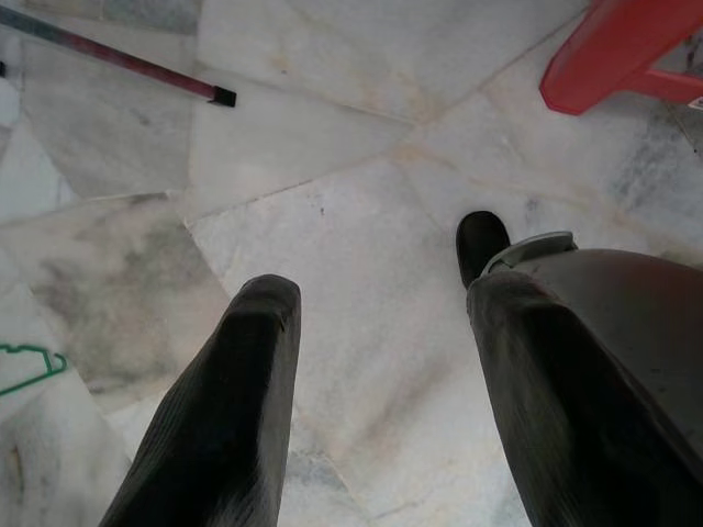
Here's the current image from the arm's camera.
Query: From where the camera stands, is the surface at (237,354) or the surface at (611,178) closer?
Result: surface at (237,354)
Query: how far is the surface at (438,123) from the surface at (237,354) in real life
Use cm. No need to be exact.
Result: 59
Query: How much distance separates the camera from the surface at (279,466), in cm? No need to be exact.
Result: 7
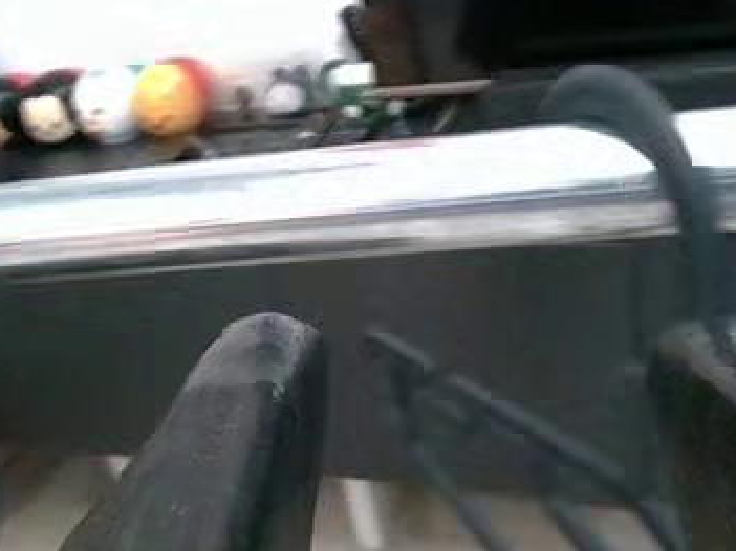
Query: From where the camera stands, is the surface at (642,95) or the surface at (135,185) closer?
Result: surface at (642,95)
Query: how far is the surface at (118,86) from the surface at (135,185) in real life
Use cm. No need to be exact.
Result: 107
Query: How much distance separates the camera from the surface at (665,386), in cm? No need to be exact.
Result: 9
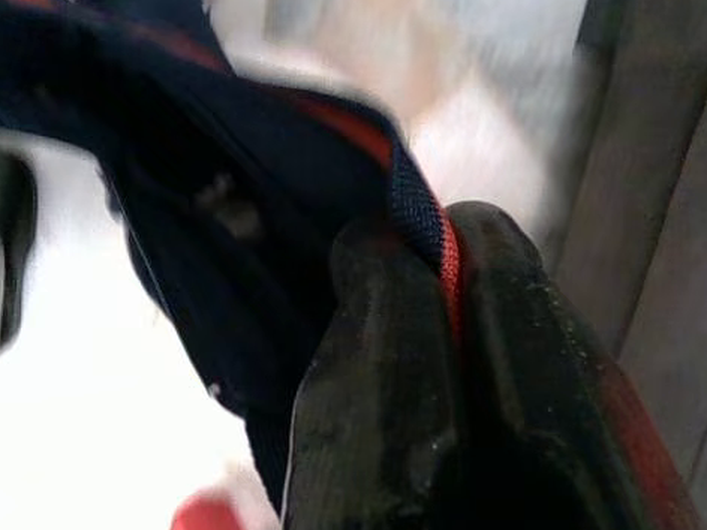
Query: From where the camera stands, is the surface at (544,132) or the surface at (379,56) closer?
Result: surface at (379,56)
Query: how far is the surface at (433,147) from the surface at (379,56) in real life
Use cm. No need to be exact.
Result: 12
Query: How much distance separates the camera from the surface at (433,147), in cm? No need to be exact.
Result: 68
